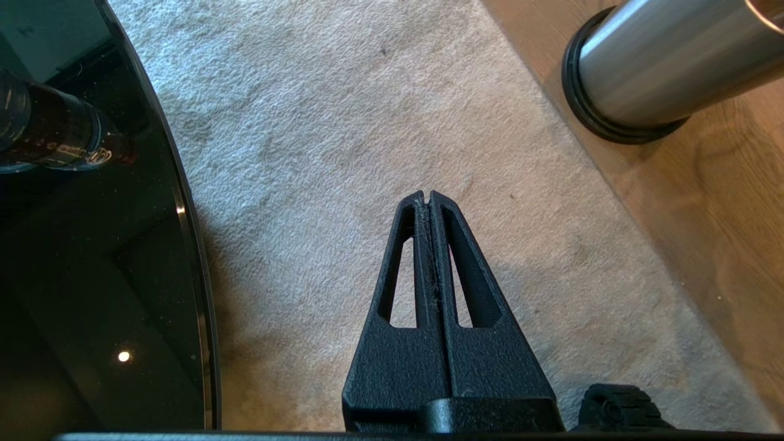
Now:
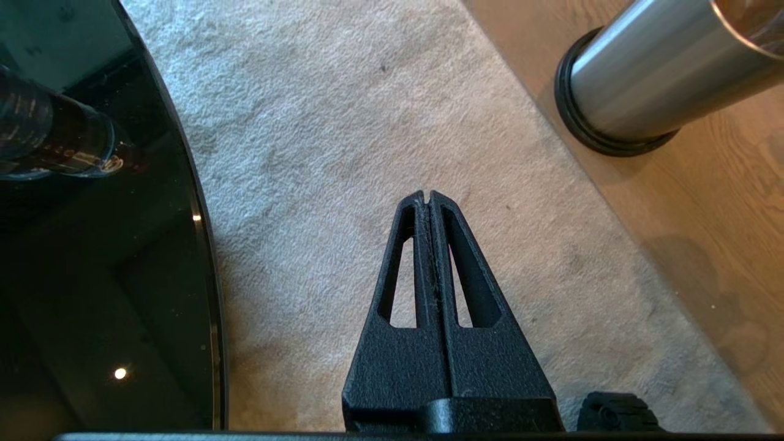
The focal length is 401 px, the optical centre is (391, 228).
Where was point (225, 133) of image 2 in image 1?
[220, 119]
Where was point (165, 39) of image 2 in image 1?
[156, 21]
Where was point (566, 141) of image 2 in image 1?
[572, 128]
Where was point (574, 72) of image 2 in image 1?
[583, 55]
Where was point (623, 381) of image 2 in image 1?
[626, 372]
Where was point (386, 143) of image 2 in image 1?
[387, 130]
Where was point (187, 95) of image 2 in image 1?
[181, 79]
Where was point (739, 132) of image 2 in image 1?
[753, 118]
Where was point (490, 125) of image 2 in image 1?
[495, 111]
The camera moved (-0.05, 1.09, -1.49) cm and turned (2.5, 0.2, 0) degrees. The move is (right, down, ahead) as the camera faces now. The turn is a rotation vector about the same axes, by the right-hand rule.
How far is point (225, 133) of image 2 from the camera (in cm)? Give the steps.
Match in image 1: (220, 119)
Lens distortion: small
With the camera's turn undone = (220, 119) rotated by (-2.5, -0.2, 0) degrees = (220, 137)
Disparity in x = 220 − 225 = -5 px, too small to triangulate
Depth by eye ≈ 66.5 cm
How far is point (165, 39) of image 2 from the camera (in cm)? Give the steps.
Match in image 1: (156, 21)
Lens distortion: small
With the camera's turn undone = (156, 21) rotated by (-2.5, -0.2, 0) degrees = (159, 42)
Disparity in x = 159 − 165 = -6 px, too small to triangulate
Depth by eye ≈ 67.9 cm
